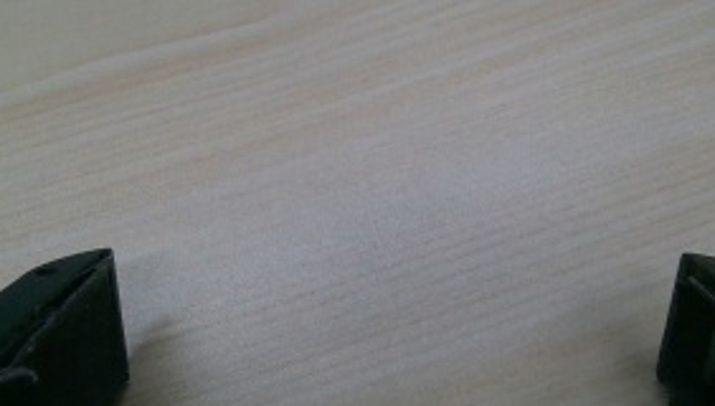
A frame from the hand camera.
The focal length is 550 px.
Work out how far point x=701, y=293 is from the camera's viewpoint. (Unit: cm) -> Around 7.8 centimetres.
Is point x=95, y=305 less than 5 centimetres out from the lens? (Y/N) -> N
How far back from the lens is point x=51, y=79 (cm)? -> Depth: 13.1 centimetres.
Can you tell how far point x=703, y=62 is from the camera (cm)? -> Depth: 13.5 centimetres.
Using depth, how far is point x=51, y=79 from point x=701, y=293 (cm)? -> They're about 13.9 centimetres apart.
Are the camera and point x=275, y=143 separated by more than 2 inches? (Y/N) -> Y
